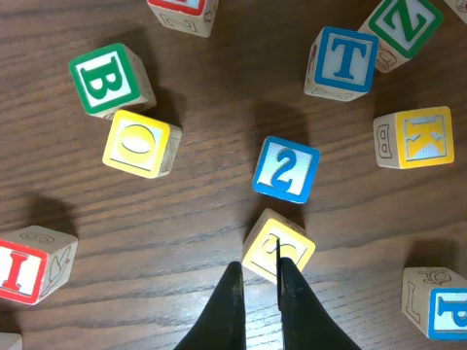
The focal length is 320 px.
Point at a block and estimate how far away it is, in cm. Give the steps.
Location: (33, 252)
Opposite edges: (20, 301), (38, 227)
Size in pixels = √((38 − 20)² + (301 − 227)²) = 76 px
Physical size ≈ 4.2 cm
Distance = focal length × physical size / size in pixels = 320 × 4.2 / 76 = 17.7 cm
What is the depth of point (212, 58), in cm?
19.1
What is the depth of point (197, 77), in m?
0.19
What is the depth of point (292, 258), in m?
0.17
